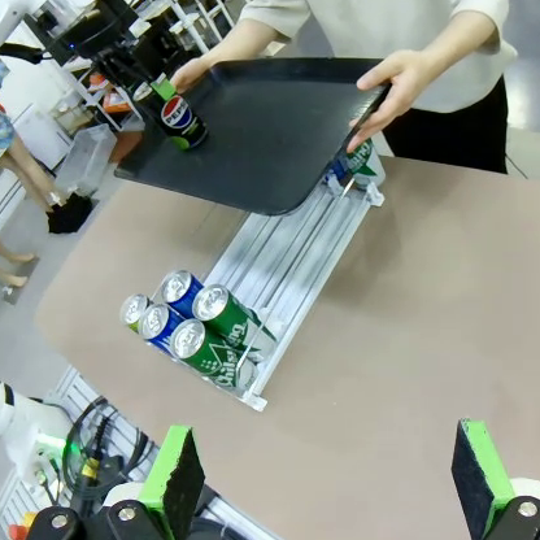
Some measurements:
Of the two, the green can near (199, 347) and the tray near (277, 116), the one nearest the camera is the green can.
The true width of the green can near (199, 347) is 4.9 cm.
The z-distance from the camera to the black can near (173, 113) is 60.6 cm.
